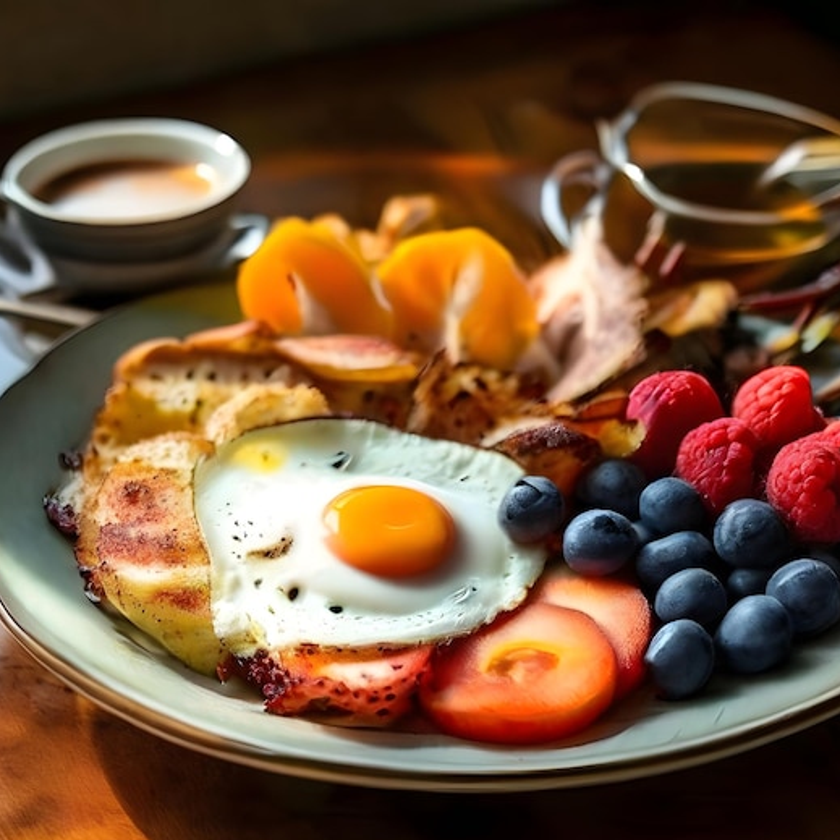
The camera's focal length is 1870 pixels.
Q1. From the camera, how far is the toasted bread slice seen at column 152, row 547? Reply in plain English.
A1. From where the picture was taken, the toasted bread slice seen at column 152, row 547 is about 512 mm away.

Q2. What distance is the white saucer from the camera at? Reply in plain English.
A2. As far as I can tell, the white saucer is 674 mm from the camera.

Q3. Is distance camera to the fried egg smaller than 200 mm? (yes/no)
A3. No

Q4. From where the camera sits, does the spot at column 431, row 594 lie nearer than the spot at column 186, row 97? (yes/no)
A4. Yes

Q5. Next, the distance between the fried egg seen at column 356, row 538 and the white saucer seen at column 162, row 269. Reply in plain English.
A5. The estimated distance from the white saucer seen at column 162, row 269 to the fried egg seen at column 356, row 538 is 203 mm.

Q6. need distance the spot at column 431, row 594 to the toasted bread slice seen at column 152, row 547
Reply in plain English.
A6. distance from the spot at column 431, row 594 to the toasted bread slice seen at column 152, row 547 is roughly 77 mm

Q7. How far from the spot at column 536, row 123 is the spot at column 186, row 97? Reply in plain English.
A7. As the crow flies, the spot at column 186, row 97 to the spot at column 536, row 123 is 163 mm.

